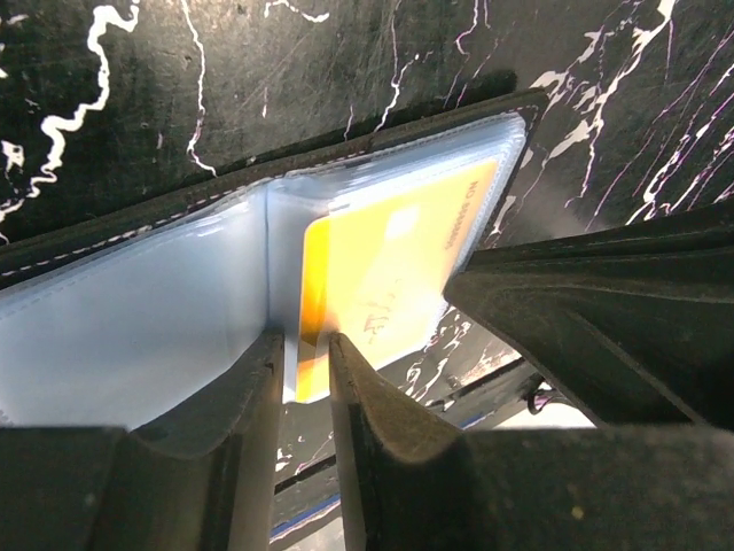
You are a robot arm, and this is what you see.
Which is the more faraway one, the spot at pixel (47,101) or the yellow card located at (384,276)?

the yellow card located at (384,276)

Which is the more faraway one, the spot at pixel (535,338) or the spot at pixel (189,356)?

the spot at pixel (535,338)

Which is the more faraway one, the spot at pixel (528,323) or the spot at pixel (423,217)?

the spot at pixel (528,323)

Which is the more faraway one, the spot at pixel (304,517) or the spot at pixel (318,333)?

the spot at pixel (304,517)

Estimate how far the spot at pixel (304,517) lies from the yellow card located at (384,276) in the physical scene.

26.5 cm

